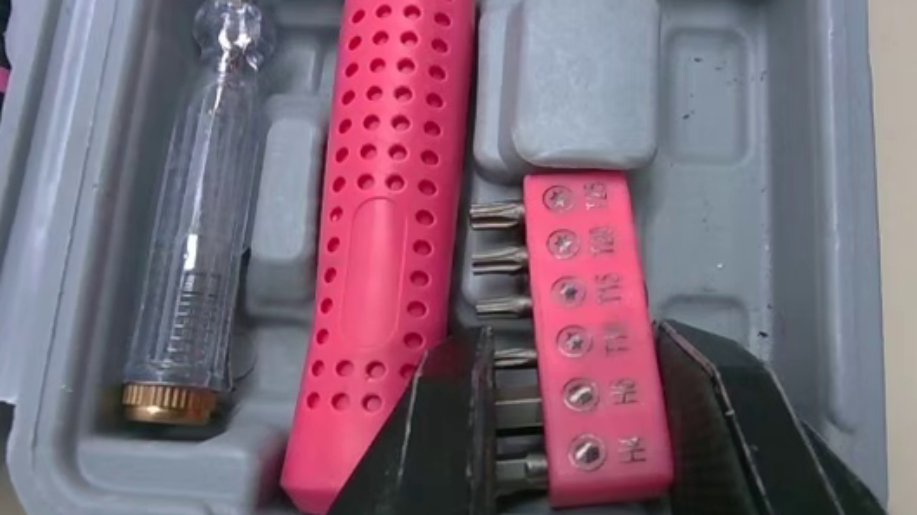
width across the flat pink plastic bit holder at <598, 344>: 1.7 centimeters
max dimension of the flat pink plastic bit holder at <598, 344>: 4.8 centimeters
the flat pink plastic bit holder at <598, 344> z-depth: 9.6 centimeters
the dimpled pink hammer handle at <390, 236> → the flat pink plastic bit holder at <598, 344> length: 3.4 centimeters
